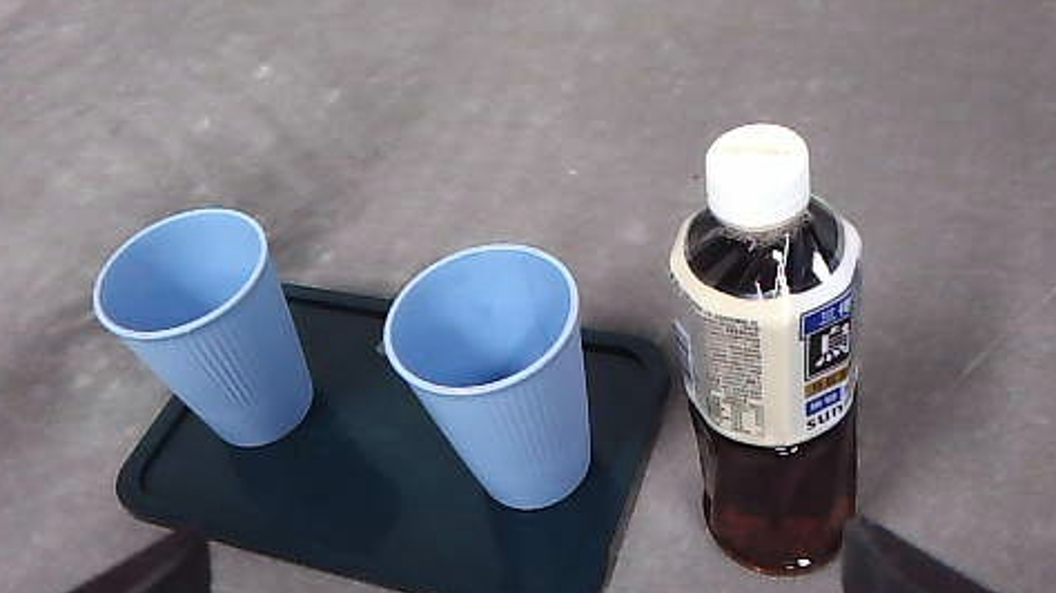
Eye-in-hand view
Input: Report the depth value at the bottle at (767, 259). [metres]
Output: 0.307 metres.
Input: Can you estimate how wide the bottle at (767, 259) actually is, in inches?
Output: 2.2 inches.
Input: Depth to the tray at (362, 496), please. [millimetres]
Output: 496 millimetres.
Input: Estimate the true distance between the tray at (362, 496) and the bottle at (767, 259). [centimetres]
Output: 26.6 centimetres.
